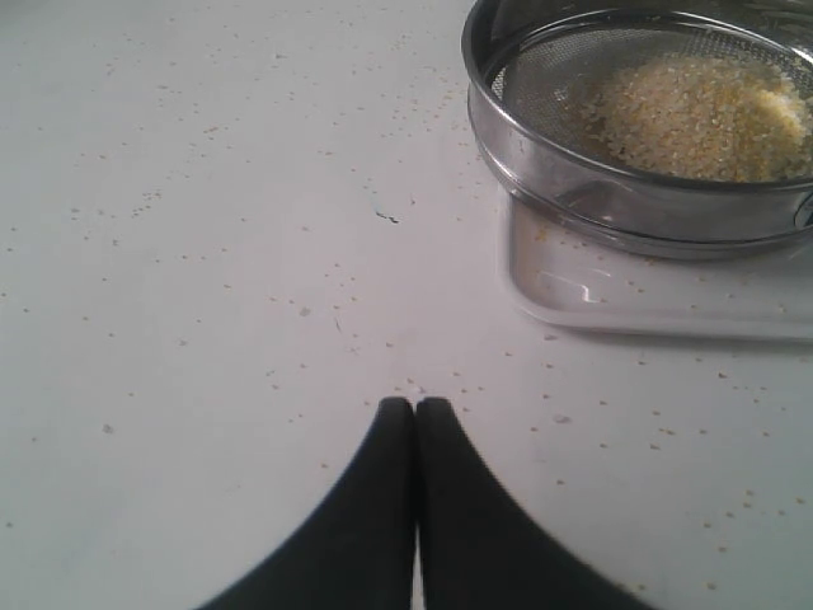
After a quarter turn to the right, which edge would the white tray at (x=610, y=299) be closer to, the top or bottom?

bottom

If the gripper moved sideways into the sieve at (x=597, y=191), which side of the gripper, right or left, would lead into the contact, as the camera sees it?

right

